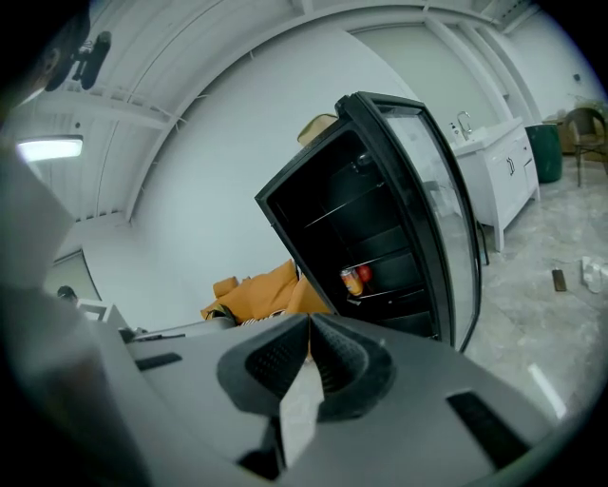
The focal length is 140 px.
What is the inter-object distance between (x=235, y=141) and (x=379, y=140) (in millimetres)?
1338

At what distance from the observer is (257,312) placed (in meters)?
1.098

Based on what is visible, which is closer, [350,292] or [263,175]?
[350,292]

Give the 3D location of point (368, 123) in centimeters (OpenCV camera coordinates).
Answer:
(10.0, -20.3, 19.2)

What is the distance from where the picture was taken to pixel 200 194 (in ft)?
3.924

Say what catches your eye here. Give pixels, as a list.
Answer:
- shelf [391,294]

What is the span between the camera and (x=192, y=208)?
125.0 centimetres

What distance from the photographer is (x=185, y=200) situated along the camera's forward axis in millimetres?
1241

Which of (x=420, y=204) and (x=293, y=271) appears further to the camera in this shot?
(x=293, y=271)

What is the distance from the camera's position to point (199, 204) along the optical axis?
1226 mm

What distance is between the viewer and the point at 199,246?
1337mm

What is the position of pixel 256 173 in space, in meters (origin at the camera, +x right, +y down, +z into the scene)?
(-0.436, -0.566, 1.069)

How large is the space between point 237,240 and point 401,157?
1.326 meters

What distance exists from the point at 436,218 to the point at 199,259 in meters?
1.877

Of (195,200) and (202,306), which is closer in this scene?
(195,200)

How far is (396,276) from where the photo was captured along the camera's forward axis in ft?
2.066

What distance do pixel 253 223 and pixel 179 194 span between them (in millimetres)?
1054

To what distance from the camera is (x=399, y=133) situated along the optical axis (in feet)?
0.783
